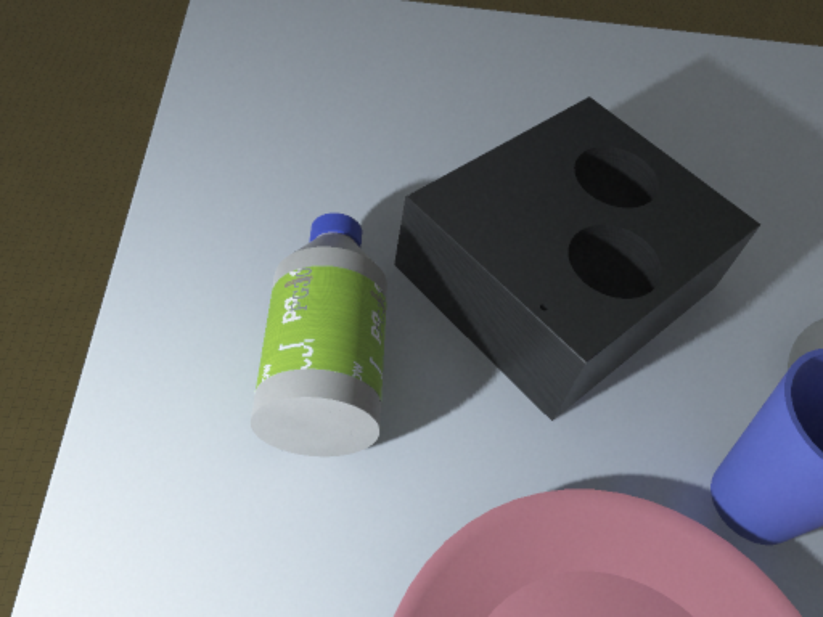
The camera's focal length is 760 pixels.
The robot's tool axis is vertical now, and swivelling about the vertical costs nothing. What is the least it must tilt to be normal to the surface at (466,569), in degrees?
26
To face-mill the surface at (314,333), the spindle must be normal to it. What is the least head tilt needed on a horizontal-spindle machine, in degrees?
82
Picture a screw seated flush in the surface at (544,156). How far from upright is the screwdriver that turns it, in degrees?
0
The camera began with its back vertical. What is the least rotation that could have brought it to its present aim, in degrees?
53
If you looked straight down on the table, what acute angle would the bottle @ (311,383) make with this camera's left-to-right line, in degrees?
89
